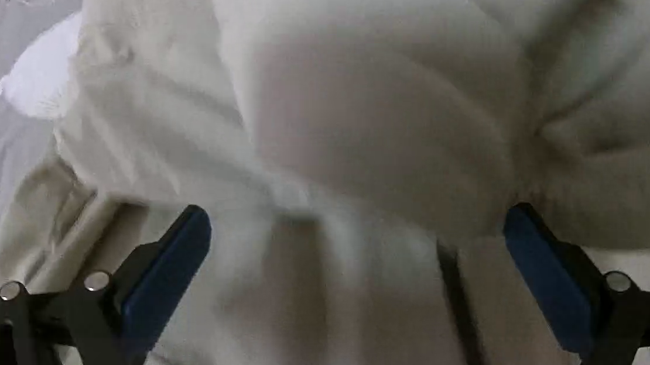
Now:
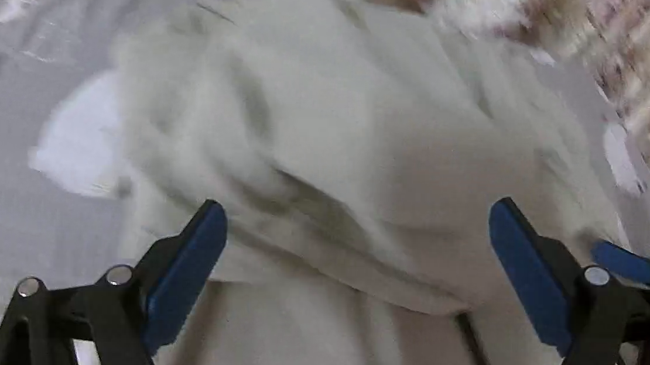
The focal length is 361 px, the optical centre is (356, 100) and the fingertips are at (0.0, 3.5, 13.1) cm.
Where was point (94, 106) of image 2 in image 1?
[65, 37]
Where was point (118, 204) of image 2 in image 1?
[61, 118]
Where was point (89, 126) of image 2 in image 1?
[56, 54]
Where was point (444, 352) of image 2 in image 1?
[424, 313]
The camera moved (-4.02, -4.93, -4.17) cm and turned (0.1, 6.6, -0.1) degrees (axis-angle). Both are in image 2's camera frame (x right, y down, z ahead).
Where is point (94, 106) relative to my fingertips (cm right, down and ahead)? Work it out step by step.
Same point in image 1: (65, 37)
Lens distortion: too large to triangulate
Depth by eye ~ 20.7 cm
Right of the camera ~ -18.7 cm
Down from the camera ~ 0.4 cm
From the fingertips = (right, down, depth) - fingertips = (-18.7, 0.4, 20.7) - (0.0, 3.5, 13.1) = (-18.7, -3.1, 7.6) cm
If I closed now, would that point be between the fingertips? no
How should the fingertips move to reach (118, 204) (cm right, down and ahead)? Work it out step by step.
Same point in image 1: (61, 118)
Lens distortion: too large to triangulate
Depth by eye ~ 17.3 cm
Right of the camera ~ -14.1 cm
Down from the camera ~ 6.1 cm
From the fingertips = (right, down, depth) - fingertips = (-14.1, 6.1, 17.3) - (0.0, 3.5, 13.1) = (-14.1, 2.6, 4.2) cm
If I closed now, would that point be between the fingertips? no
